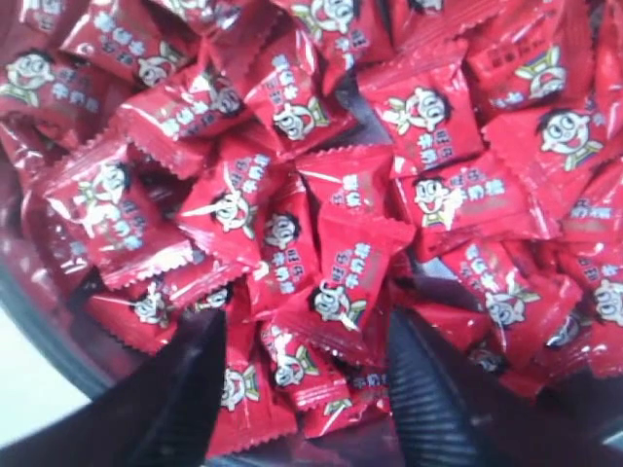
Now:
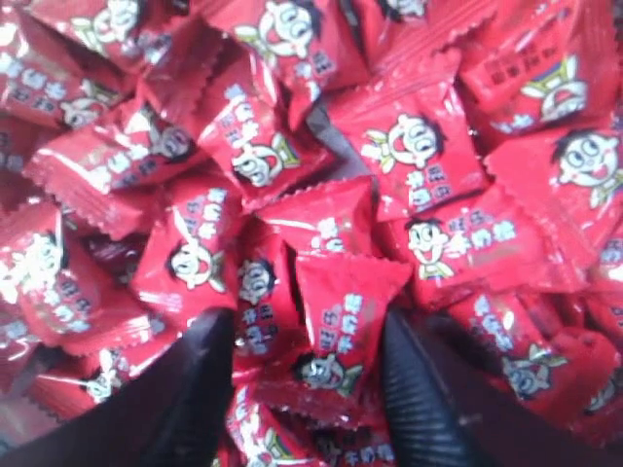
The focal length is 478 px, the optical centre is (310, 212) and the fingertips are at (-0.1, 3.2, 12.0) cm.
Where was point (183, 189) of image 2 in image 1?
[234, 148]
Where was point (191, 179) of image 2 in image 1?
[241, 142]
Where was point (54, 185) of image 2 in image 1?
[134, 133]
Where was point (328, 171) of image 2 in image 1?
[352, 132]
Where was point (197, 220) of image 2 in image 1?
[242, 176]
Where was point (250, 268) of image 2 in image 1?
[278, 219]
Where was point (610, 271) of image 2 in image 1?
[578, 226]
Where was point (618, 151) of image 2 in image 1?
[589, 126]
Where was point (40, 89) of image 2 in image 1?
[125, 45]
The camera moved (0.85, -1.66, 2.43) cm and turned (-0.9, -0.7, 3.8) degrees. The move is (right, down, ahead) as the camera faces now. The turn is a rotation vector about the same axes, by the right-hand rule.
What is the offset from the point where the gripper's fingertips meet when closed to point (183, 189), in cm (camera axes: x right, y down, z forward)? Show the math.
Match in image 1: (234, 148)
Lens distortion: small
Without the rotation = (234, 148) rotated by (0.9, 0.7, -3.8) degrees = (235, 145)
Parallax in x = 235 − 183 = 52 px
Pixels from centre = 235 − 310 = -75 px
Depth = (focal length × move right − pixels from centre × move ahead) / parallax = (478 × 0.85 − (-75) × 2.43) / 52 = (406.3 − (-182.25)) / 52 = 588.55 / 52 = 11.3 cm
Right of the camera = (x − centre x) × depth / focal length = (183 − 310) × 11.3 / 478 = -3.0 cm
Down from the camera = (y − centre y) × depth / focal length = (189 − 212) × 11.3 / 478 = -0.5 cm
Offset = (right, down, depth) − fingertips = (-3.0, -0.5, 11.3) − (-0.1, 3.2, 12.0) = (-2.9, -3.7, -0.7) cm
Would the fingertips close on that exact spot? no
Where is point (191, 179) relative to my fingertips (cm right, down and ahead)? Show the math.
Match in image 1: (241, 142)
Lens distortion: small
Without the rotation = (241, 142) rotated by (0.9, 0.7, -3.8) degrees = (242, 139)
Parallax in x = 242 − 191 = 51 px
Pixels from centre = 242 − 310 = -68 px
Depth = (focal length × move right − pixels from centre × move ahead) / parallax = (478 × 0.85 − (-68) × 2.43) / 51 = (406.3 − (-165.24)) / 51 = 571.54 / 51 = 11.2 cm
Right of the camera = (x − centre x) × depth / focal length = (191 − 310) × 11.2 / 478 = -2.8 cm
Down from the camera = (y − centre y) × depth / focal length = (179 − 212) × 11.2 / 478 = -0.8 cm
Offset = (right, down, depth) − fingertips = (-2.8, -0.8, 11.2) − (-0.1, 3.2, 12.0) = (-2.7, -4.0, -0.8) cm
Would the fingertips close on that exact spot? no
